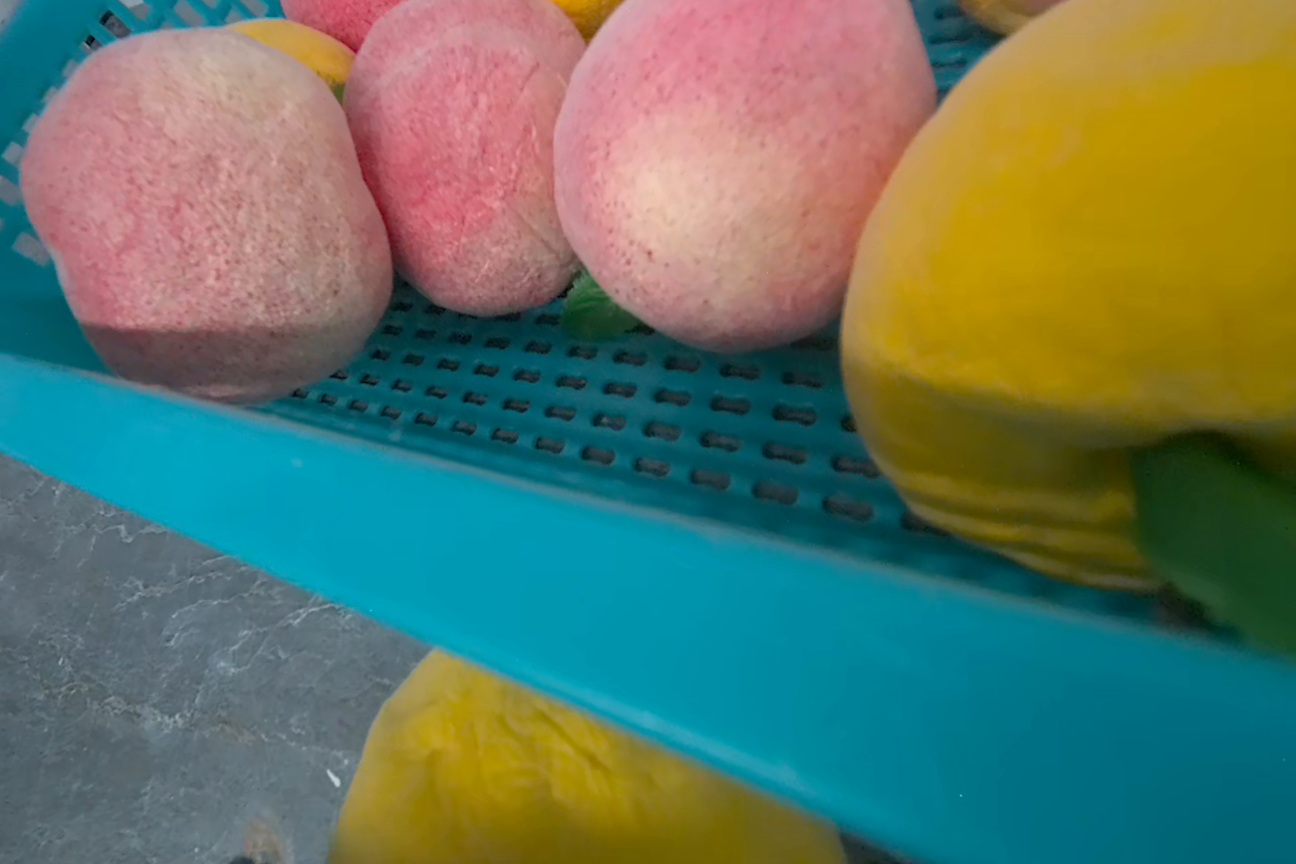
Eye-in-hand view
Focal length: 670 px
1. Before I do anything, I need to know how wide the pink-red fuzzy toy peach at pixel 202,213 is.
about 64 millimeters
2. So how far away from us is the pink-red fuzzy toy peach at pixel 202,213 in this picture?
about 130 millimeters
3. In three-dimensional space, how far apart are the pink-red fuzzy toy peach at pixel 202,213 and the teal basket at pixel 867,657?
about 138 millimeters
